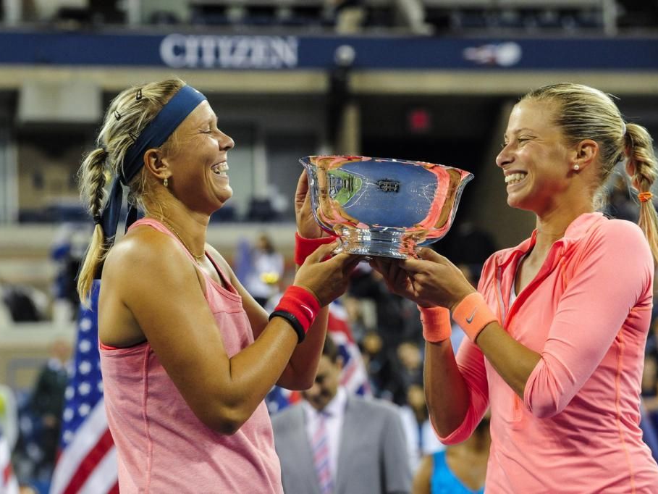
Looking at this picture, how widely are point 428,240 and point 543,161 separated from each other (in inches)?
12.4

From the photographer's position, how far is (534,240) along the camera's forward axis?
247 centimetres

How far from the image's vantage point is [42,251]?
52.5 feet

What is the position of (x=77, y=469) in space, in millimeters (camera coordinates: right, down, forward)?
(-1033, 913, 4308)

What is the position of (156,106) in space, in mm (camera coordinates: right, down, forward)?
(-382, -310, 2328)

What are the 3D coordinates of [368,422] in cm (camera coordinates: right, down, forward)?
(17, 75, 451)

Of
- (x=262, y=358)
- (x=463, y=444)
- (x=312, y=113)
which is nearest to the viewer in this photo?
(x=262, y=358)

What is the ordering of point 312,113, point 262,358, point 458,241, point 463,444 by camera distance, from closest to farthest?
point 262,358 → point 463,444 → point 458,241 → point 312,113

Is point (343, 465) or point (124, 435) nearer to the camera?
point (124, 435)

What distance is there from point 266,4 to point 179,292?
1854 centimetres

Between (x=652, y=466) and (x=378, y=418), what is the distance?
2413mm

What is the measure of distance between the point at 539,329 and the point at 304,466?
2447 mm

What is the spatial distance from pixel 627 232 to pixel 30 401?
7849mm

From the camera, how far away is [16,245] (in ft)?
52.5

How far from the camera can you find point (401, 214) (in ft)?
7.62

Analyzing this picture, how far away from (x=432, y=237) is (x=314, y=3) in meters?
18.3

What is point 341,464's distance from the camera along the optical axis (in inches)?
175

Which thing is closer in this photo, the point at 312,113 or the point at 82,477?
the point at 82,477

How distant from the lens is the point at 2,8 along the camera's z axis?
19458 mm

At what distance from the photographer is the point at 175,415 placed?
217 cm

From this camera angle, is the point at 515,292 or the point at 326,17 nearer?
the point at 515,292

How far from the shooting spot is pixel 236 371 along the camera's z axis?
2.13 metres

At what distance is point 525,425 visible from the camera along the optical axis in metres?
2.22
